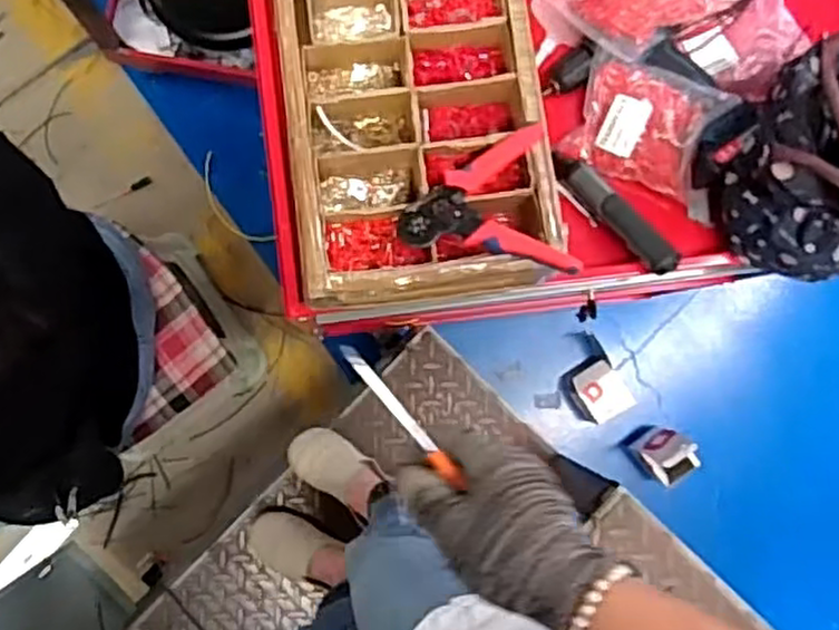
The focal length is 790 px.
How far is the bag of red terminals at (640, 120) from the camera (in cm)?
88.1
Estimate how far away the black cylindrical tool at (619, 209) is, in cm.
87.4
